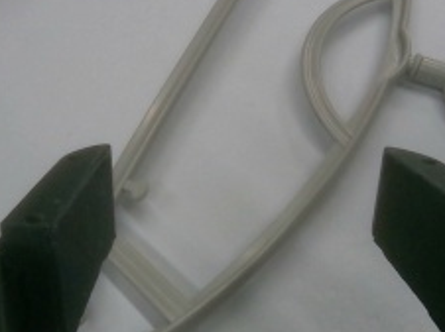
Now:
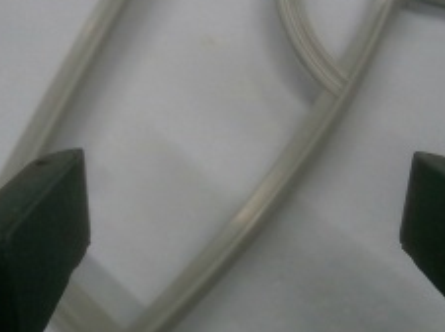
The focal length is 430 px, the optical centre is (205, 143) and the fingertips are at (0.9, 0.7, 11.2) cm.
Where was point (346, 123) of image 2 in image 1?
[352, 167]
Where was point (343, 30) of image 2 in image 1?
[351, 99]
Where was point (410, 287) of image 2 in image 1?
[396, 306]
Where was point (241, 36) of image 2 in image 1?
[274, 102]
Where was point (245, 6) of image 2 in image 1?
[278, 79]
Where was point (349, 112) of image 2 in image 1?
[354, 159]
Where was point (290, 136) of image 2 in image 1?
[310, 175]
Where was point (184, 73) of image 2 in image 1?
[231, 126]
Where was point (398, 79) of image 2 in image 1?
[392, 138]
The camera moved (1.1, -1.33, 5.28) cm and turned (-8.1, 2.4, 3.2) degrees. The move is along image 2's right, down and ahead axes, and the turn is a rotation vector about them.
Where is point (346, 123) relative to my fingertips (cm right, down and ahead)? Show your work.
Match in image 1: (352, 167)
Lens distortion: small
With the camera's turn undone = (352, 167) rotated by (8.1, -2.4, -3.2) degrees = (332, 99)
Shift in y = 99 - 123 = -24 px
Pixels from centre = 99 - 143 = -44 px
Depth = (focal length × move down - pixels from centre × move ahead) / shift = (430 × (-1.33) - (-44) × 5.28) / (-24) = (-571.9 - (-232.32)) / (-24) = -339.58 / (-24) = 14.1 cm
Right of the camera = (x - centre x) × depth / focal length = (346 - 205) × 14.1 / 430 = 4.6 cm
Down from the camera = (y - centre y) × depth / focal length = (123 - 143) × 14.1 / 430 = -0.7 cm
Offset = (right, down, depth) - fingertips = (4.6, -0.7, 14.1) - (0.9, 0.7, 11.2) = (3.7, -1.4, 2.9) cm
Between the fingers? no
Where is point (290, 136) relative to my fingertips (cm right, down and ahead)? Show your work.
Match in image 1: (310, 175)
Lens distortion: small
With the camera's turn undone = (310, 175) rotated by (8.1, -2.4, -3.2) degrees = (291, 109)
Shift in y = 109 - 136 = -27 px
Pixels from centre = 109 - 143 = -34 px
Depth = (focal length × move down - pixels from centre × move ahead) / shift = (430 × (-1.33) - (-34) × 5.28) / (-27) = (-571.9 - (-179.52)) / (-27) = -392.38 / (-27) = 14.5 cm
Right of the camera = (x - centre x) × depth / focal length = (290 - 205) × 14.5 / 430 = 2.9 cm
Down from the camera = (y - centre y) × depth / focal length = (136 - 143) × 14.5 / 430 = -0.2 cm
Offset = (right, down, depth) - fingertips = (2.9, -0.2, 14.5) - (0.9, 0.7, 11.2) = (2.0, -0.9, 3.3) cm
Between the fingers? no
